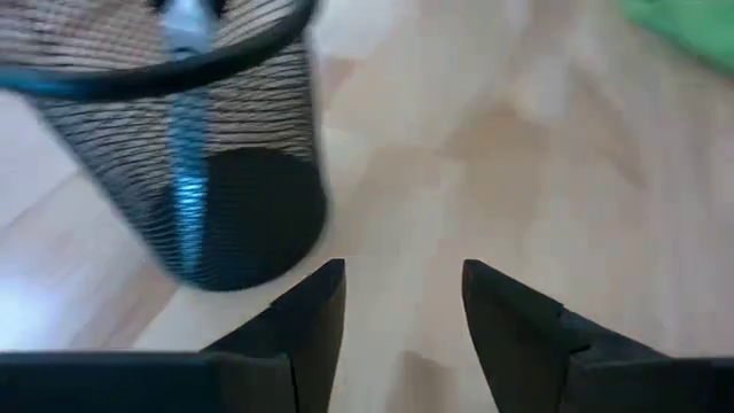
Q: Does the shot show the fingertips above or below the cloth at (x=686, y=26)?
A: Below.
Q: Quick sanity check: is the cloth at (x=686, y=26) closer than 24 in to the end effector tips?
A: Yes.
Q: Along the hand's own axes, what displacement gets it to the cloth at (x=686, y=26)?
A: Right: 8.4 in, up: 3.5 in, forward: 7.6 in.
